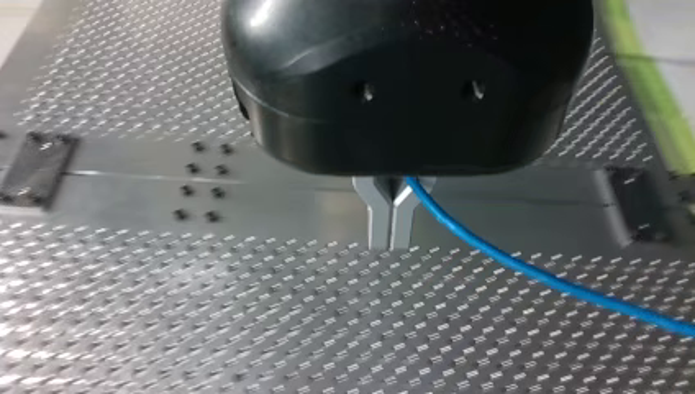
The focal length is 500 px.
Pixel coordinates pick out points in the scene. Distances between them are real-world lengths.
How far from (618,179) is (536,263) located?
15.4cm

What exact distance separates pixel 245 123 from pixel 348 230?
184 mm

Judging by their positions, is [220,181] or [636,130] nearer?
[220,181]

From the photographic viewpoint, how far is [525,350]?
435mm

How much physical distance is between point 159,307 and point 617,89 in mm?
600

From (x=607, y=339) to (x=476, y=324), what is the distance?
0.383 feet

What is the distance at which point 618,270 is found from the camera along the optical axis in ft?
1.596

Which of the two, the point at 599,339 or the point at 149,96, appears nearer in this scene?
the point at 599,339

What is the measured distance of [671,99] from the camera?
63.9 centimetres

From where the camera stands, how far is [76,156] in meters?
0.526

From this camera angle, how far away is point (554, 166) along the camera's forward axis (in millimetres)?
560

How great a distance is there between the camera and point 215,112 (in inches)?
22.69

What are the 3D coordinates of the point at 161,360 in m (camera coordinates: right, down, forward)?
(-0.157, 0.121, 0.409)

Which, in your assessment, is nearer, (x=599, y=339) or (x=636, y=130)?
(x=599, y=339)

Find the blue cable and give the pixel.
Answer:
[525,271]

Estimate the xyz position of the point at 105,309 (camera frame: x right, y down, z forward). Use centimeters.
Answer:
(-21.3, 8.4, 43.2)

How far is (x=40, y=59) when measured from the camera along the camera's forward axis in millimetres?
609

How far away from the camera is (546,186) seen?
542 millimetres
